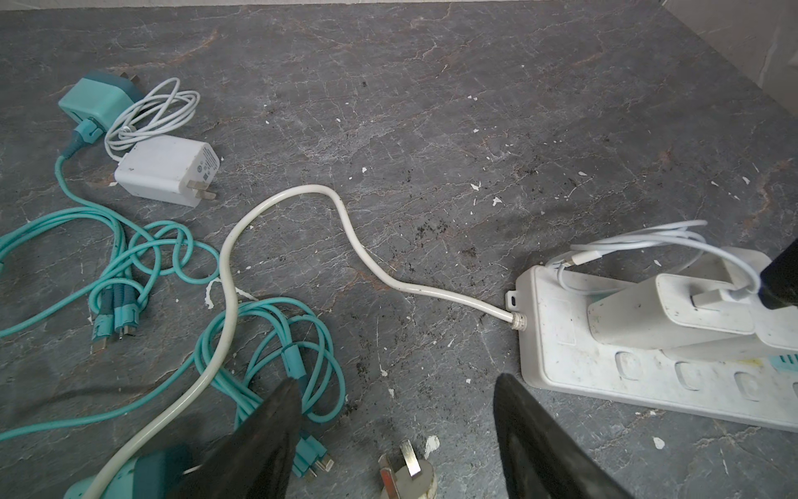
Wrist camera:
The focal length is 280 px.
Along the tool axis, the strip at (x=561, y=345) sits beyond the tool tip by 8 centimeters.
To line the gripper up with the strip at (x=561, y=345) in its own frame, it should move 11 centimeters right and 6 centimeters down.
